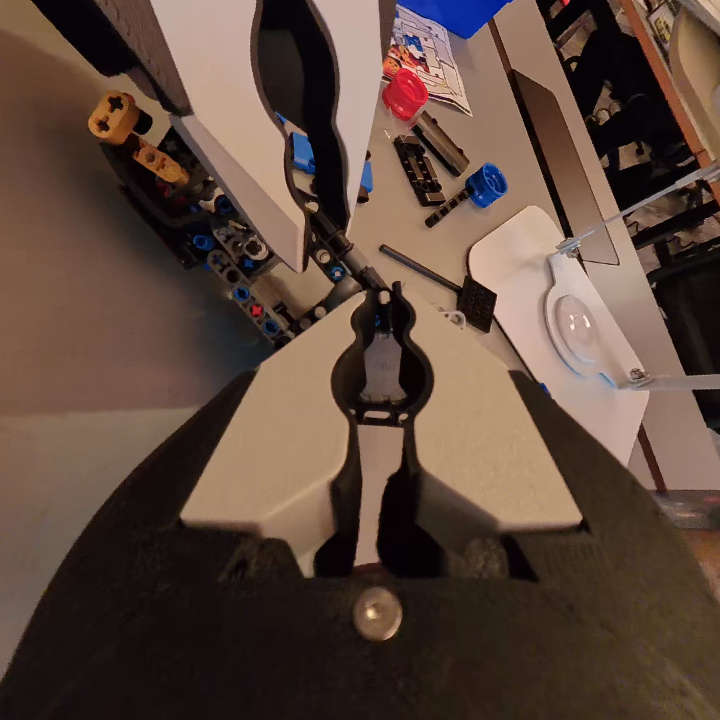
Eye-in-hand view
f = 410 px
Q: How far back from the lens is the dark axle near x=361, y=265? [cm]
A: 14.8
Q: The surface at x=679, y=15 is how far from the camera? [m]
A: 0.207
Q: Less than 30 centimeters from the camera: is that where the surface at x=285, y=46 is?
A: yes
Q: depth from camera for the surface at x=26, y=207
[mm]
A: 165
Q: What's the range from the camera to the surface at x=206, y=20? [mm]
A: 90
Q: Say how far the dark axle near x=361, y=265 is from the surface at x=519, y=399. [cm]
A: 8.3
